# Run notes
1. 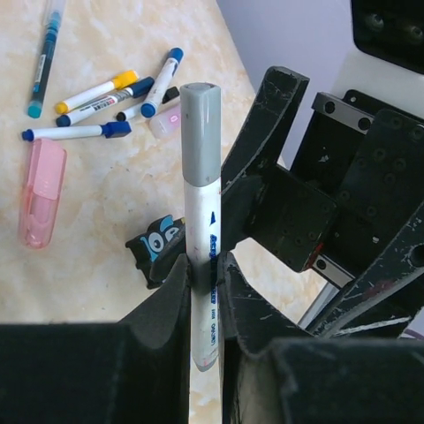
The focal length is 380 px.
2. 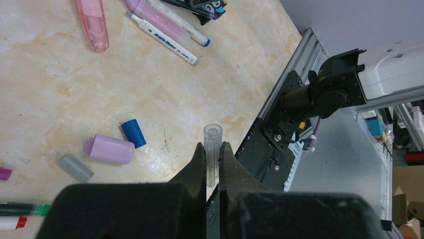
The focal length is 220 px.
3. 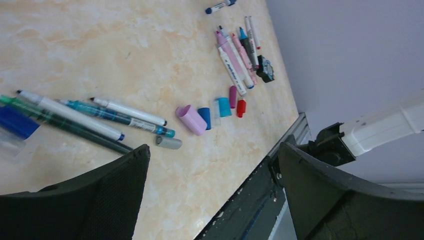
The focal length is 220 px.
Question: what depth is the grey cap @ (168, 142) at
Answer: It's about 0.247 m away.

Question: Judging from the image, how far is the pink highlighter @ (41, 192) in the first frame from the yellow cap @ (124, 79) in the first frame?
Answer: About 0.163 m.

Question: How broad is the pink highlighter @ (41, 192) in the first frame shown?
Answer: I'd estimate 0.025 m.

